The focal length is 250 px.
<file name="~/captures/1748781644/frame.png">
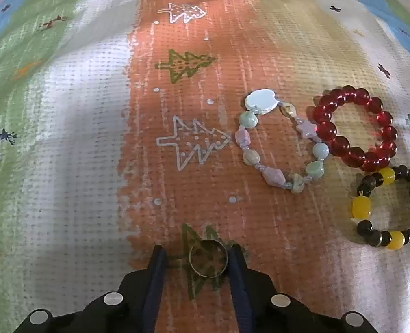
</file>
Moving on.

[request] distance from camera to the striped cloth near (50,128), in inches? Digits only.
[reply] 5.6
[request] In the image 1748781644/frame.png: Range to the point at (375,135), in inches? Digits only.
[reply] 6.1
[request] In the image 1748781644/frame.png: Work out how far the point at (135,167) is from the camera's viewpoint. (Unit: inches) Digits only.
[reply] 5.3
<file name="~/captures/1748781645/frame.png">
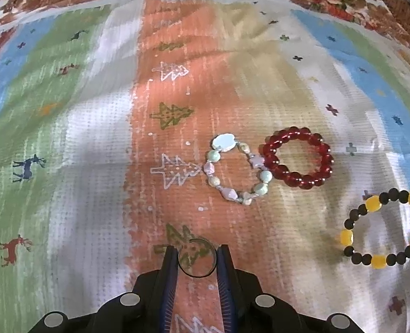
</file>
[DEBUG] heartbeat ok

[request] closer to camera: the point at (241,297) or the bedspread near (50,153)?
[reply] point at (241,297)
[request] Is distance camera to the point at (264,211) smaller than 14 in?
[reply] yes
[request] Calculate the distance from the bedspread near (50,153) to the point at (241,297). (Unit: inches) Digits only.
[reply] 8.4
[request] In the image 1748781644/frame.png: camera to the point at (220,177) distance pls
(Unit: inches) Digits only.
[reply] 5.3
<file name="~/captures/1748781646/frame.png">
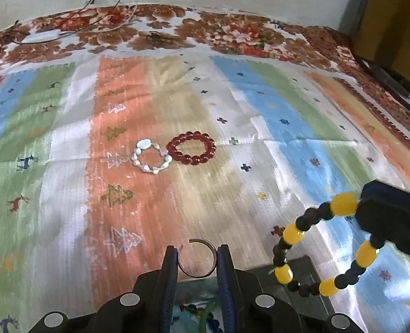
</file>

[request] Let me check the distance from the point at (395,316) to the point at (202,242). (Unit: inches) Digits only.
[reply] 11.5
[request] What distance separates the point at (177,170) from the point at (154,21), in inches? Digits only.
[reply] 29.1
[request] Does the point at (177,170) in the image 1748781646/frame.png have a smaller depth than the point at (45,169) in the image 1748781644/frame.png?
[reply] no
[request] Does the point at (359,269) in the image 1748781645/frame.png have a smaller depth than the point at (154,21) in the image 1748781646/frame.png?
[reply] yes
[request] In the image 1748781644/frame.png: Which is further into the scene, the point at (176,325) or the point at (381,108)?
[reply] point at (381,108)
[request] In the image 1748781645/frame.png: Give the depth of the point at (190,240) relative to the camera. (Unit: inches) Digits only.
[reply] 7.1
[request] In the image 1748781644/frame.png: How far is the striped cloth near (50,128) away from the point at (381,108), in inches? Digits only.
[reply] 9.5
